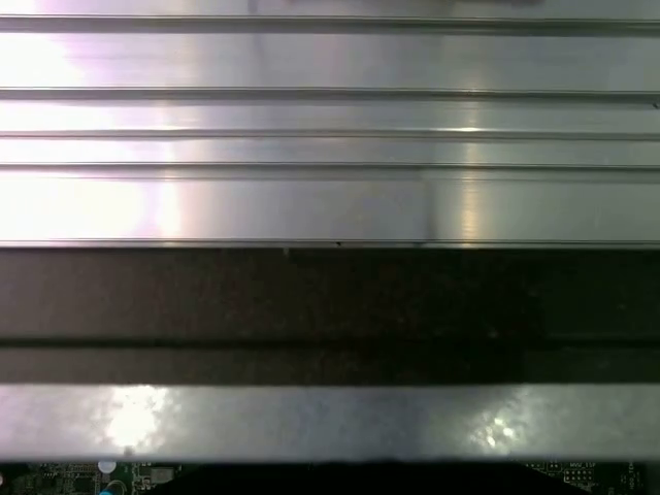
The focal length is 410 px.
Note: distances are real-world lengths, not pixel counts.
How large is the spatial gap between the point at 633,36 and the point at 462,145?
0.354 ft

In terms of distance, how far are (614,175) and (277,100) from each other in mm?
176

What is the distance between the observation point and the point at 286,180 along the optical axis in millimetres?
207

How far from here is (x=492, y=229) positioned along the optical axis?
0.203 m

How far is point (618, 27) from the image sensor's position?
0.693 ft

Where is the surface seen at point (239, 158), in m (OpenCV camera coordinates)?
(-0.046, -0.048, 0.206)

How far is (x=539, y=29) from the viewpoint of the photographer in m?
0.212

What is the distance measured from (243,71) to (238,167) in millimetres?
51

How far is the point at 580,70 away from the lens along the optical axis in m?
0.210

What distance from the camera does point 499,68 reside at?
211mm

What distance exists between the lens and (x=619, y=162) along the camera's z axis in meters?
0.205

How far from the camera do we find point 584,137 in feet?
0.681

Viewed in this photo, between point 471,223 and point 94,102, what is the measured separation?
20.3 cm

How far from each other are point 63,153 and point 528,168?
23.8 cm

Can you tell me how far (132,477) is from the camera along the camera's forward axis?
0.581 feet

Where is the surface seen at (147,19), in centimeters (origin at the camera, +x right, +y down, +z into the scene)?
(-9.5, -12.1, 21.0)

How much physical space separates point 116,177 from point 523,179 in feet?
0.679

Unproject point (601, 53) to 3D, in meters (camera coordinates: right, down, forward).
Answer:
(0.142, -0.104, 0.211)
